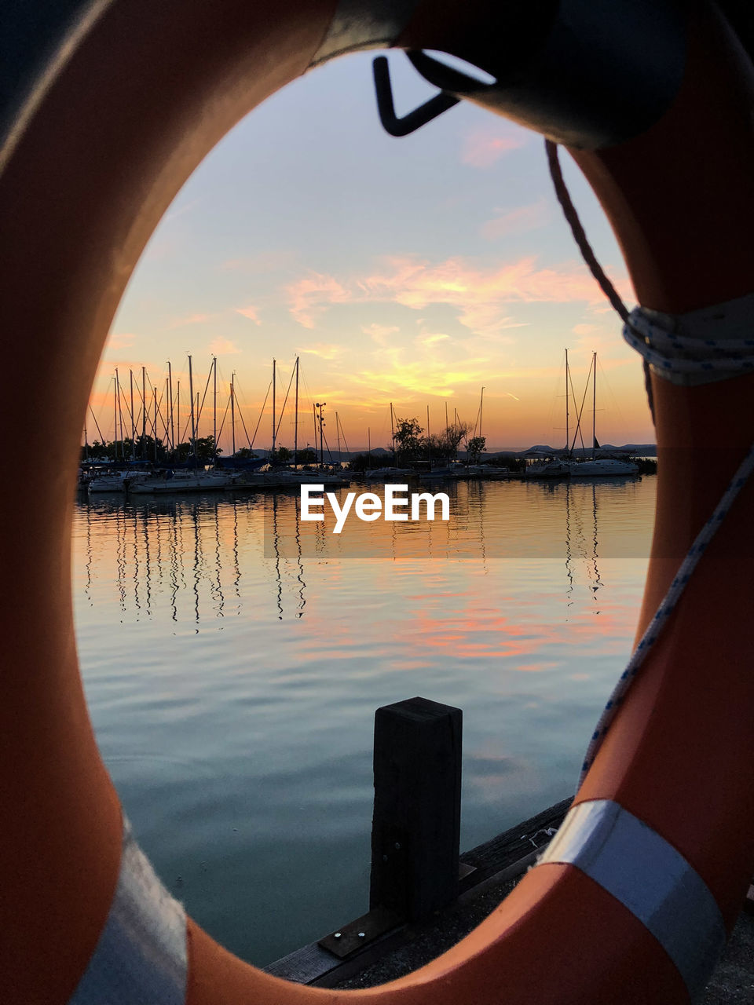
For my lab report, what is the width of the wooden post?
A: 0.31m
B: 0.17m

B

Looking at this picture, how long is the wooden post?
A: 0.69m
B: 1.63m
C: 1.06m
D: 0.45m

D

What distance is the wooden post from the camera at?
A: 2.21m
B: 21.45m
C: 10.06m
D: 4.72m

A

